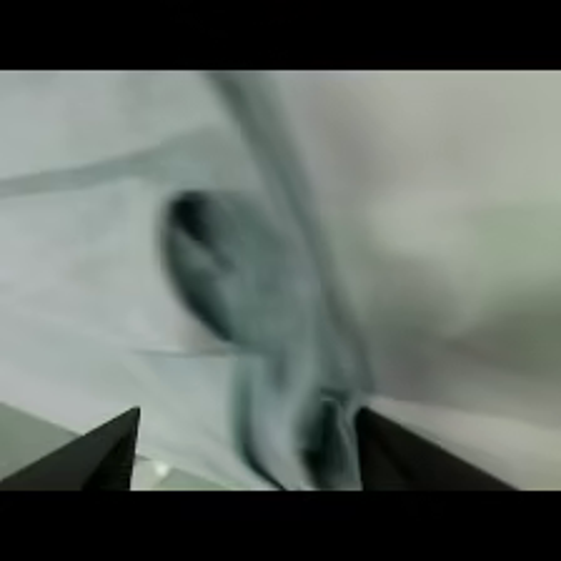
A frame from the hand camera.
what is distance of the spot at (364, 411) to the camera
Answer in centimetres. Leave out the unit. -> 18.9
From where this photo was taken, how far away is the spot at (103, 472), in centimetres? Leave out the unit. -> 15.4
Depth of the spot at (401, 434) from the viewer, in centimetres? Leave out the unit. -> 16.8
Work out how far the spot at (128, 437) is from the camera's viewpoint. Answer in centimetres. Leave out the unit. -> 17.7
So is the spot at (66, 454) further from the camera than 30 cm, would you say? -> No
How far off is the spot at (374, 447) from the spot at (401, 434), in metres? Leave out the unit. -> 0.010
